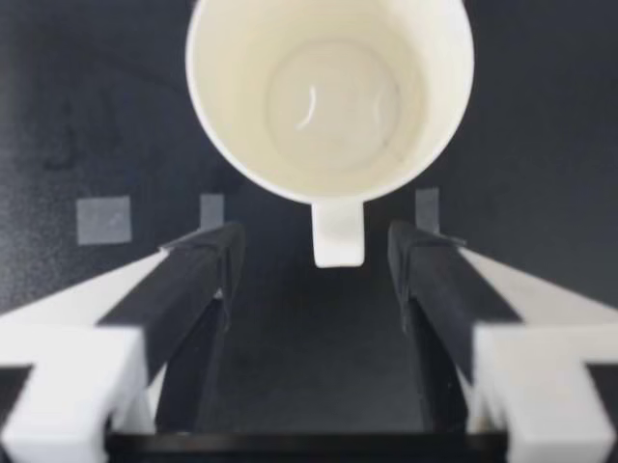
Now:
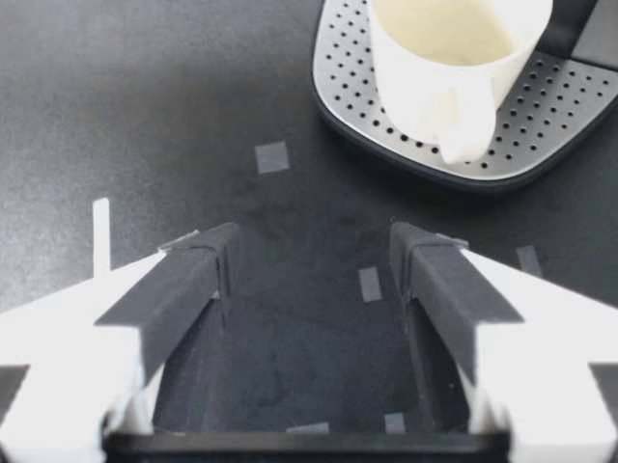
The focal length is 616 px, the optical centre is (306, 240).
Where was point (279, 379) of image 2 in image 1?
[71, 138]
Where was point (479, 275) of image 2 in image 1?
on the gripper
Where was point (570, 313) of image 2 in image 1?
on the gripper
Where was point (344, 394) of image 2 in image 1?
[152, 164]
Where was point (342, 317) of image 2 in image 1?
[159, 65]
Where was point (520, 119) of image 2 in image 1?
out of view
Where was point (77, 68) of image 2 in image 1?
out of view
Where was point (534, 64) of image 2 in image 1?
out of view
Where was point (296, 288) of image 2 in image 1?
[102, 18]
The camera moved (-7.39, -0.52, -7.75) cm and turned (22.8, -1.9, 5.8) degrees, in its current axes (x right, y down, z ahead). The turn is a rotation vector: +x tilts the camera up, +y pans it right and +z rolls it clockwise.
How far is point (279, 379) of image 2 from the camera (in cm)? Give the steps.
Match in image 1: (71, 138)
Lens distortion: small
Corrected for the turn = (71, 138) rotated by (-22.8, 1.9, -5.8) degrees = (93, 410)
Shift in x = 93 - 279 = -186 px
Pixels from centre = 93 - 306 = -213 px
Depth = (focal length × move right - pixels from centre × move ahead) / shift = (616 × (-7.39) - (-213) × (-7.75)) / (-186) = (-4552.24 - 1650.75) / (-186) = -6202.99 / (-186) = 33.3 cm
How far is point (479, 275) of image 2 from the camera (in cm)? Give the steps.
Match in image 1: it moves with the camera, so can't triangulate
Depth ≈ 8.7 cm
